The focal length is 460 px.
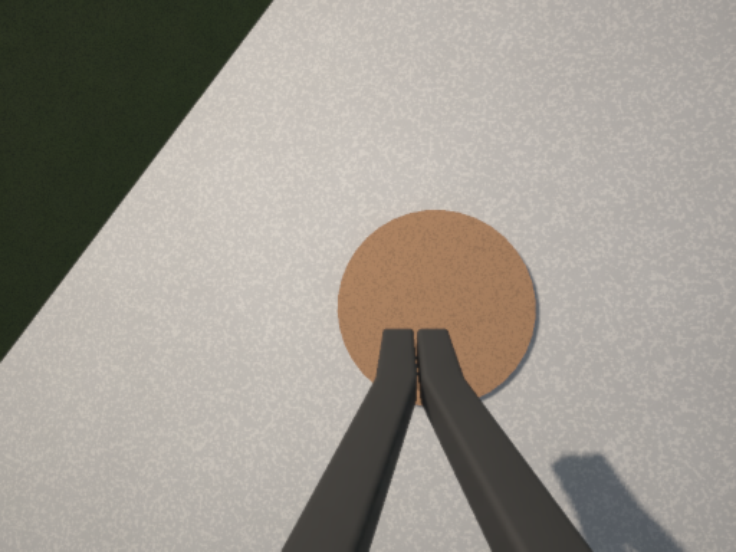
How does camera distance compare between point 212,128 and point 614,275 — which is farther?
point 212,128

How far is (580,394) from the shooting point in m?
0.22

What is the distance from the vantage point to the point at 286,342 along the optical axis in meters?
0.25

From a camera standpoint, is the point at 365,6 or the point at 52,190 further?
the point at 52,190

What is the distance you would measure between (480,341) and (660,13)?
0.19 meters

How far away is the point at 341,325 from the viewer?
0.802 ft

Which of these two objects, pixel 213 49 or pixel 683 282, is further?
pixel 213 49

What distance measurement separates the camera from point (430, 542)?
22.8 cm

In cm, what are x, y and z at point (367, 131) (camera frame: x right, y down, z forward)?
(0.0, -8.0, 25.7)

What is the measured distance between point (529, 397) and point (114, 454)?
0.24 metres

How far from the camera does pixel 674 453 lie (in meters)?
0.21

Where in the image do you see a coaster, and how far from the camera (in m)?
(440,292), 0.235 m

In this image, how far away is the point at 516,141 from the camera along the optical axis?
9.38 inches

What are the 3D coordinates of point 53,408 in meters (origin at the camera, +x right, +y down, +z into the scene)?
(-0.192, 0.081, 0.282)

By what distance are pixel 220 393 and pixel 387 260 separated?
0.12 m

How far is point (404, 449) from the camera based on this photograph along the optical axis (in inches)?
9.25

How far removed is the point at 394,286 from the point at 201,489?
156 millimetres

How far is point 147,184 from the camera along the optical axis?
284mm
